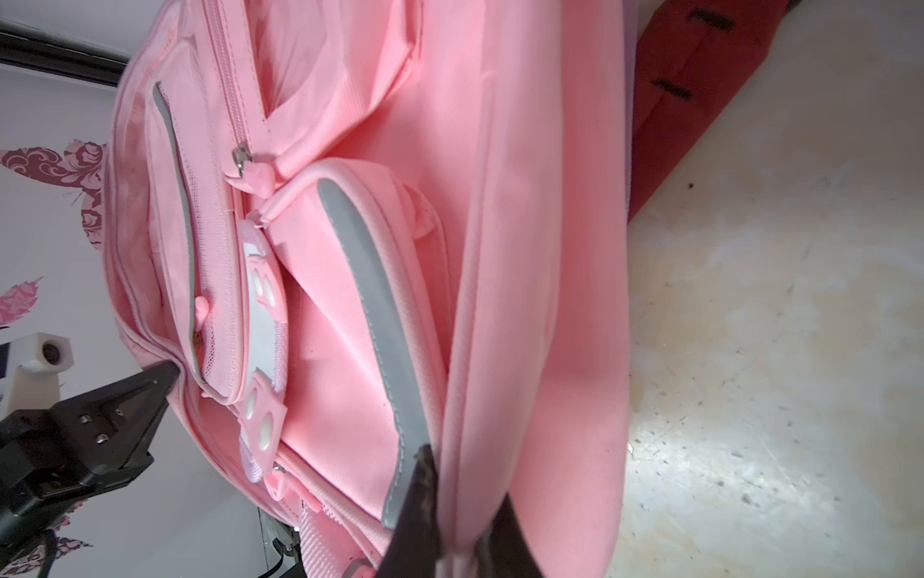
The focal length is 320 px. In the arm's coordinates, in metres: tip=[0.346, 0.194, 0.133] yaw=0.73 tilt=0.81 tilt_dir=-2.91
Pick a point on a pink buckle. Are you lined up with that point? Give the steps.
Pink buckle: at (261, 416)
Going straight down, the gripper lands at: (605, 361)
Gap right in the image ≈ -0.139 m
Gap up in the image ≈ -0.030 m
Image right, in the arm's axes = (cos(yaw), sin(yaw)) = (cos(0.73), sin(0.73)) = (0.745, 0.667)
Image up, in the arm's axes = (-sin(yaw), cos(yaw)) = (-0.667, 0.745)
Move = gap right * image right + gap up * image up = -0.139 * (0.745, 0.667) + (-0.030) * (-0.667, 0.745) = (-0.084, -0.115) m
Goal = tip + move = (0.346, 0.194) + (-0.084, -0.115) = (0.262, 0.079) m
Distance to move = sqrt((-0.084)^2 + (-0.115)^2) = 0.142 m
Lined up (within 0.02 m)? 0.142 >= 0.02, so no
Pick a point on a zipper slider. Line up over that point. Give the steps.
Zipper slider: at (242, 155)
Going straight down, the gripper lands at: (605, 361)
Gap right in the image ≈ -0.150 m
Gap up in the image ≈ 0.104 m
Image right, in the arm's axes = (cos(yaw), sin(yaw)) = (cos(0.73), sin(0.73)) = (0.745, 0.667)
Image up, in the arm's axes = (-sin(yaw), cos(yaw)) = (-0.667, 0.745)
Move = gap right * image right + gap up * image up = -0.150 * (0.745, 0.667) + 0.104 * (-0.667, 0.745) = (-0.181, -0.023) m
Goal = tip + move = (0.346, 0.194) + (-0.181, -0.023) = (0.165, 0.171) m
Distance to move = sqrt((-0.181)^2 + (-0.023)^2) = 0.182 m
Lined up before moving (within 0.02 m)? 0.182 >= 0.02, so no
